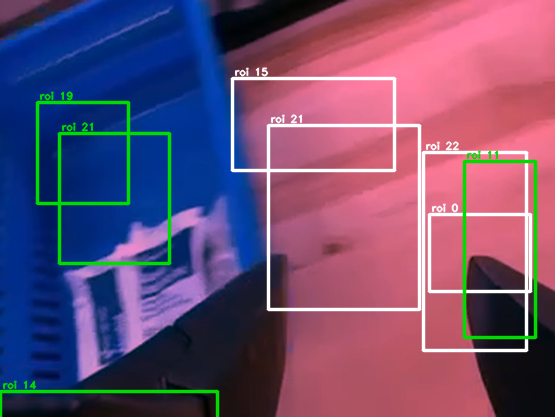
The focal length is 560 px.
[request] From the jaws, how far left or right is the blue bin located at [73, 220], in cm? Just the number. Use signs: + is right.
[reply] -11.6
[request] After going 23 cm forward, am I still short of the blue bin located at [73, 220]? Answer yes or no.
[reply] no
